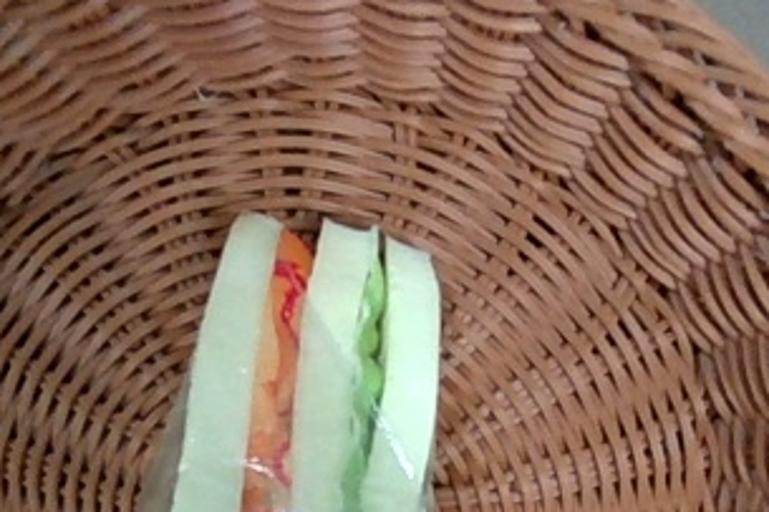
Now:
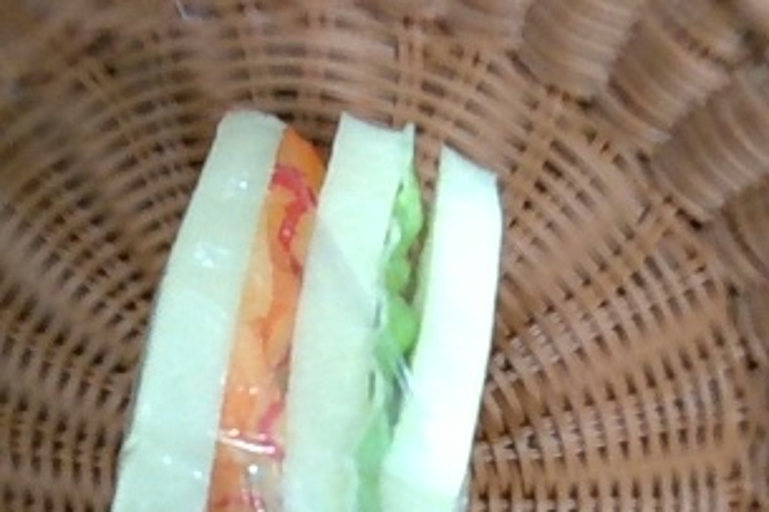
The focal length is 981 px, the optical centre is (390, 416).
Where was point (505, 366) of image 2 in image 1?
[489, 418]
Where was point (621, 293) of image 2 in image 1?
[596, 352]
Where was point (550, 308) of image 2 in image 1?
[531, 365]
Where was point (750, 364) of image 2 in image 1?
[712, 416]
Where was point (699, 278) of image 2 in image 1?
[667, 338]
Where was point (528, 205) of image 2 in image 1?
[512, 272]
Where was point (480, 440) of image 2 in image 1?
[463, 482]
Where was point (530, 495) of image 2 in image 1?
out of view
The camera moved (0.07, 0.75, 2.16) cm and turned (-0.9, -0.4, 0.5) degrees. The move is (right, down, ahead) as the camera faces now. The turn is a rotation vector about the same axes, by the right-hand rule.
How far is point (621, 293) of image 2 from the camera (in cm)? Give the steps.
Same point in image 1: (596, 352)
Lens distortion: small
Corrected for the turn = (596, 352) rotated by (0.9, 0.4, -0.5) degrees = (603, 335)
Parallax in y = 335 − 293 = 42 px
Pixels from centre = 335 − 416 = -81 px
Depth = (focal length × move down − pixels from centre × move ahead) ÷ parallax = (981 × 0.75 − (-81) × 2.16) ÷ 42 = (735.75 − (-174.96)) ÷ 42 = 910.71 ÷ 42 = 21.7 cm
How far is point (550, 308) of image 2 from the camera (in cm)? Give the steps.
Same point in image 1: (531, 365)
Lens distortion: small
Corrected for the turn = (531, 365) rotated by (0.9, 0.4, -0.5) degrees = (538, 348)
Parallax in y = 348 − 308 = 40 px
Pixels from centre = 348 − 416 = -68 px
Depth = (focal length × move down − pixels from centre × move ahead) ÷ parallax = (981 × 0.75 − (-68) × 2.16) ÷ 40 = (735.75 − (-146.88)) ÷ 40 = 882.63 ÷ 40 = 22.1 cm
